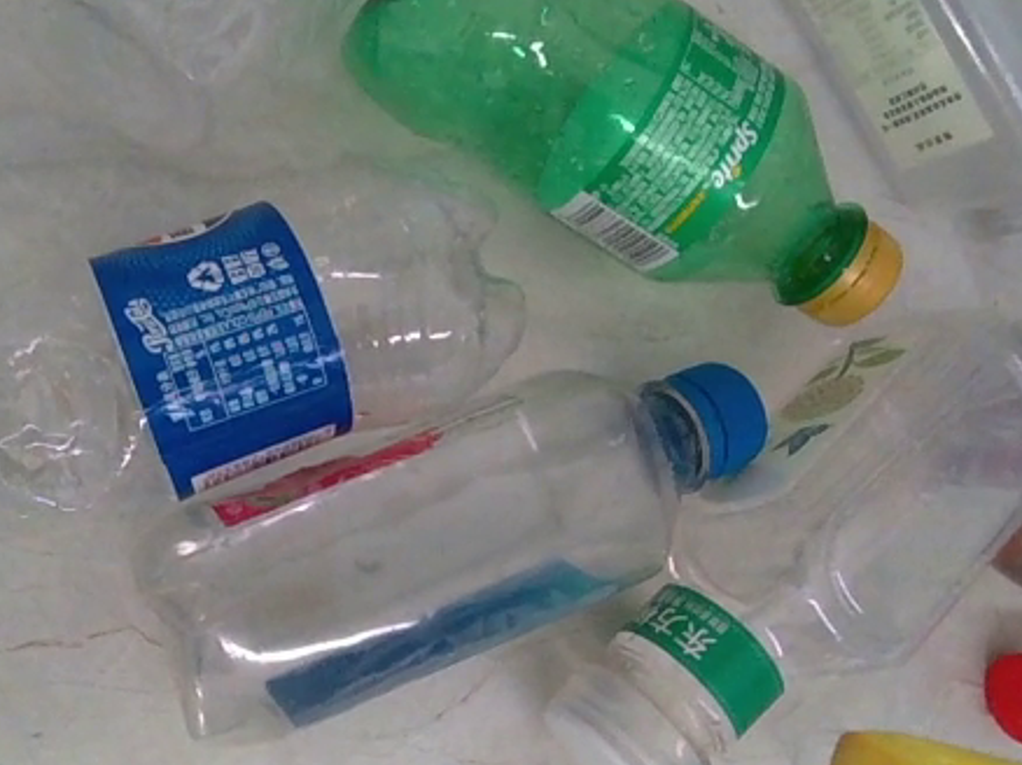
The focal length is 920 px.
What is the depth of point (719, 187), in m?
0.22
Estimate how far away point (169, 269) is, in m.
0.18
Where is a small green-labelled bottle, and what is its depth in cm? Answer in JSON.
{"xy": [810, 518], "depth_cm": 23.0}
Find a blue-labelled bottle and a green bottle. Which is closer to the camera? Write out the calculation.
Blue-labelled bottle: at (169, 355), depth ≈ 17.7 cm
Green bottle: at (626, 87), depth ≈ 21.2 cm
Depths: 17.7 < 21.2
Answer: blue-labelled bottle
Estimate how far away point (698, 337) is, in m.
0.28
